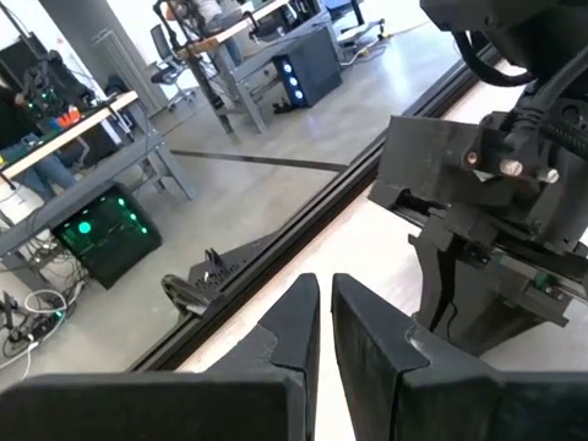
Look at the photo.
1. What distance is there between the surface at (101, 221) and the surface at (294, 21), in feet? Format: JSON
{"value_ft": 8.7}
2. Please compare the surface at (348, 227) and the surface at (143, 20) and say which is nearer to the camera. Format: JSON
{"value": "surface at (348, 227)"}
3. When you look at this photo, can you tell me which of the two, the surface at (251, 229) or the surface at (294, 21), is positioned farther away from the camera that took it? Format: JSON
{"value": "surface at (294, 21)"}
4. How far is the surface at (175, 252) away from the surface at (143, 20), in feet? Format: JSON
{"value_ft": 9.6}
5. what depth is the surface at (110, 169) at
Give it in feet. Format: JSON
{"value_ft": 8.0}
6. Report the depth value at the surface at (175, 252). Give it in feet. Format: JSON
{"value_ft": 8.4}
7. The surface at (101, 221) is how far from the camera, in feet? Format: JSON
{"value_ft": 8.4}
